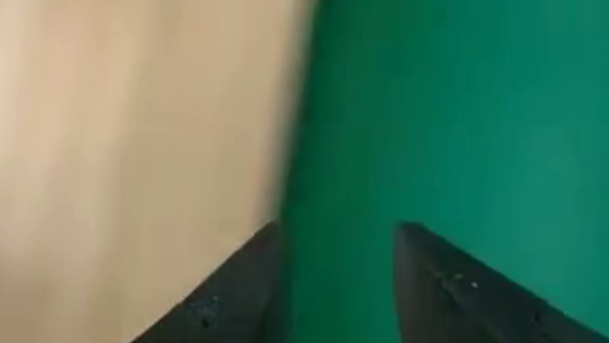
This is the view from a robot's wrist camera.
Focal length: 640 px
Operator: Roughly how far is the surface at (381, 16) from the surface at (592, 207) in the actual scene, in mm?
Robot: about 131 mm
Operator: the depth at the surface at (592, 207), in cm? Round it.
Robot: about 28 cm
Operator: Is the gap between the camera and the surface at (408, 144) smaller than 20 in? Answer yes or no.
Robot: yes
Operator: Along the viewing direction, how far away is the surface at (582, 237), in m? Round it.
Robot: about 0.28 m
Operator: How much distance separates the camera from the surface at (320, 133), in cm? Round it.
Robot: about 31 cm
